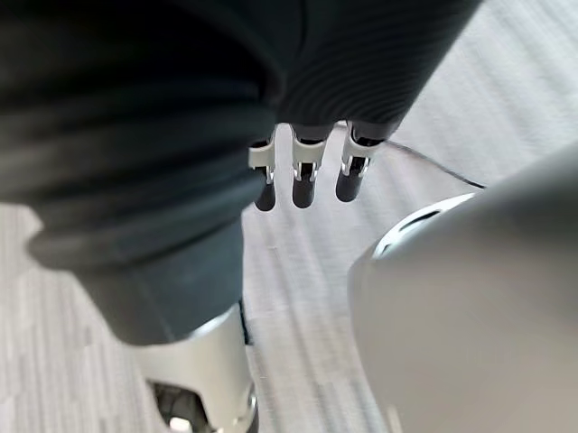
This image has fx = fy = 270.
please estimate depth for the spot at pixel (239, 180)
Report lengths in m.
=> approx. 0.062m
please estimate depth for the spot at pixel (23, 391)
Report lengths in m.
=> approx. 1.110m
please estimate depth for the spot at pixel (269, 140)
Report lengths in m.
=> approx. 0.110m
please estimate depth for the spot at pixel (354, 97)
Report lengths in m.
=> approx. 0.078m
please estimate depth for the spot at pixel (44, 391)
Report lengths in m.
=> approx. 1.034m
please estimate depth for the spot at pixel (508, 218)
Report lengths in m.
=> approx. 0.160m
